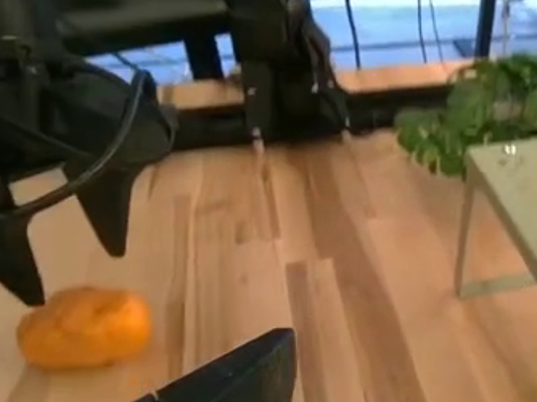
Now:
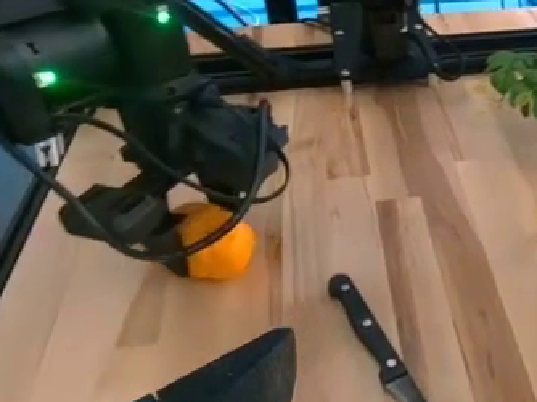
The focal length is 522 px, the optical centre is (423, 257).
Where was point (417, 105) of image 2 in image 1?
[330, 163]
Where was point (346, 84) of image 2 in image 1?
[257, 143]
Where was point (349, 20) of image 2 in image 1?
[259, 79]
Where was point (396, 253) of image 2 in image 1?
[305, 319]
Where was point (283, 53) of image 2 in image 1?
[194, 113]
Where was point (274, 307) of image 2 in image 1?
hidden
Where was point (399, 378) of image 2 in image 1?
out of view
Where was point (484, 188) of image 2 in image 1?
[396, 246]
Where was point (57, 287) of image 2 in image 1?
out of view
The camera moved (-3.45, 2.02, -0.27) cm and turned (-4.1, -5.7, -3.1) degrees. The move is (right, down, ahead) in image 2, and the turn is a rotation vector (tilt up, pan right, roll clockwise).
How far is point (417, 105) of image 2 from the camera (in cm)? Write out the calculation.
In image 1: (330, 163)
Lens distortion: small
Corrected for the turn = (330, 163) rotated by (4.1, 5.7, 3.1) degrees = (388, 122)
Parallax in x = 388 - 417 = -29 px
Pixels from centre = 388 - 423 = -35 px
Depth = (focal length * move right - pixels from centre * move ahead) / parallax = (522 * (-3.45) - (-35) * (-0.27)) / (-29) = (-1800.9 - 9.45) / (-29) = -1810.35 / (-29) = 62.4 cm
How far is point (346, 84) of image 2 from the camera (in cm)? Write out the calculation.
In image 1: (257, 143)
Lens distortion: small
Corrected for the turn = (257, 143) rotated by (4.1, 5.7, 3.1) degrees = (317, 99)
Parallax in x = 317 - 346 = -29 px
Pixels from centre = 317 - 423 = -106 px
Depth = (focal length * move right - pixels from centre * move ahead) / parallax = (522 * (-3.45) - (-106) * (-0.27)) / (-29) = (-1800.9 - 28.62) / (-29) = -1829.52 / (-29) = 63.1 cm
